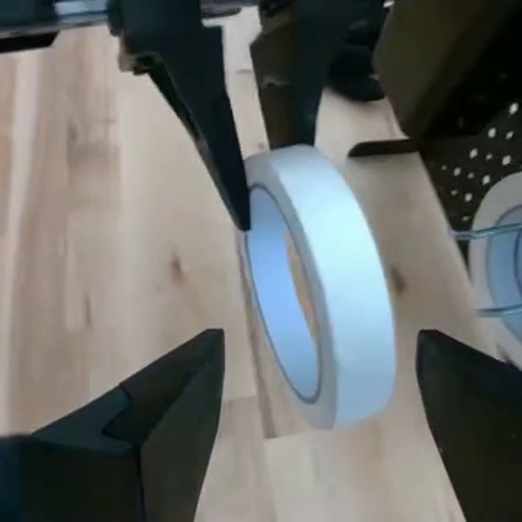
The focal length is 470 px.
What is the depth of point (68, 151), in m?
0.406
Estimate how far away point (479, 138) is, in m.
0.365
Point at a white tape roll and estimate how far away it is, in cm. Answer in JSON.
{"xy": [338, 369], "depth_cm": 12.8}
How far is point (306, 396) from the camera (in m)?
0.173
